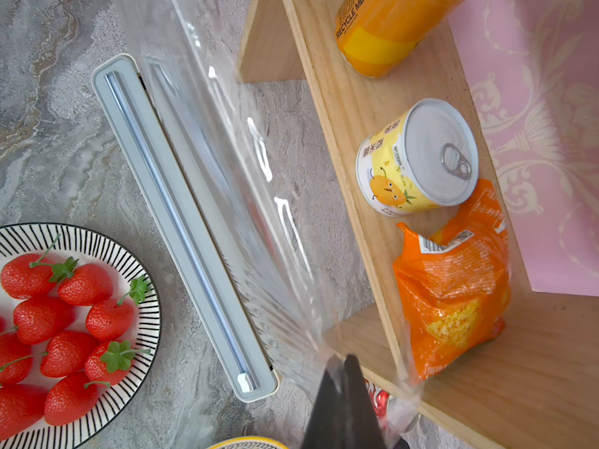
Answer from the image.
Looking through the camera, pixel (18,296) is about 31 cm away.
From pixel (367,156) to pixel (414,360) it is 15 cm.
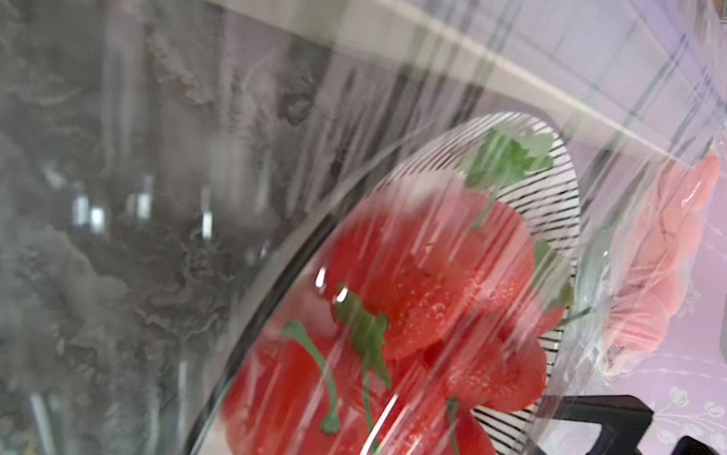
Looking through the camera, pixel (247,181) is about 13 cm away.
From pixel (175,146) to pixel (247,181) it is 2 cm.
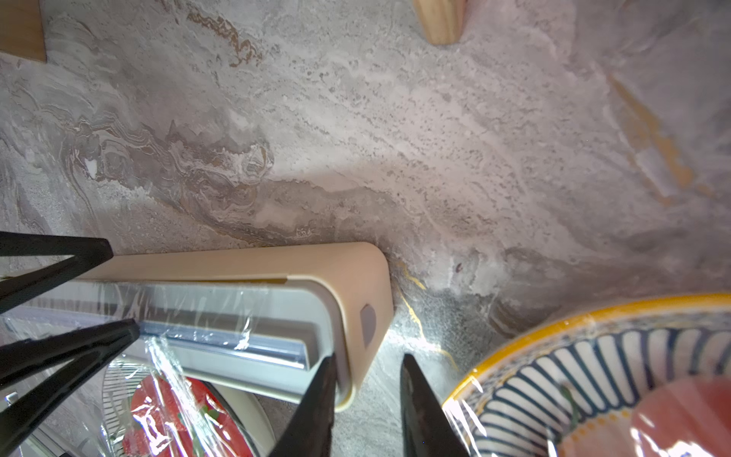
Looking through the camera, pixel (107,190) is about 25 cm away.
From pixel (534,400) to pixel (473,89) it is 14 cm.
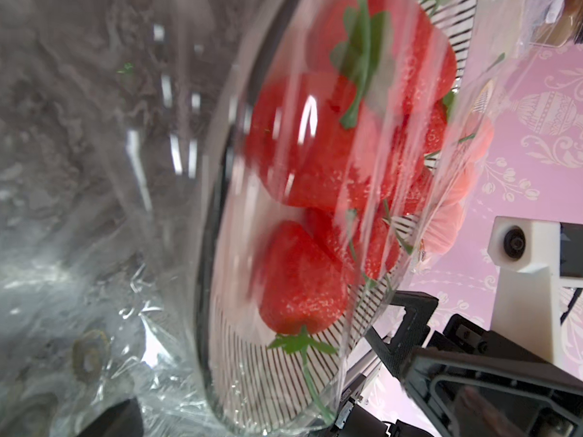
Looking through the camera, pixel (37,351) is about 8 cm away.
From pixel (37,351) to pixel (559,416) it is 20 cm.
